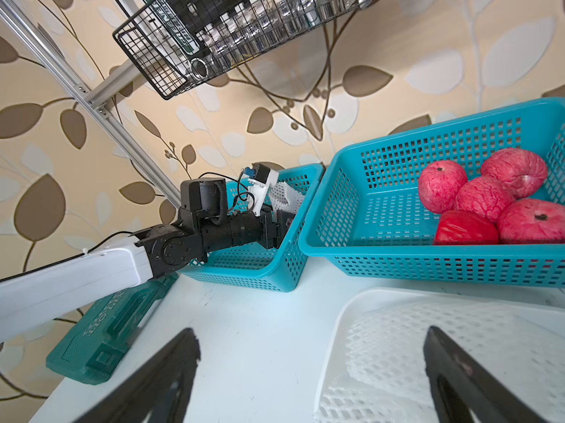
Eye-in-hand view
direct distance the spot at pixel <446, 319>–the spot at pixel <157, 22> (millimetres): 454
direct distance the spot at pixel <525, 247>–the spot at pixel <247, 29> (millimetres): 350
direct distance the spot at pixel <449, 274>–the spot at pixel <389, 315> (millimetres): 107
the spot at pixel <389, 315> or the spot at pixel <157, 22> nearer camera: spot at pixel <389, 315>
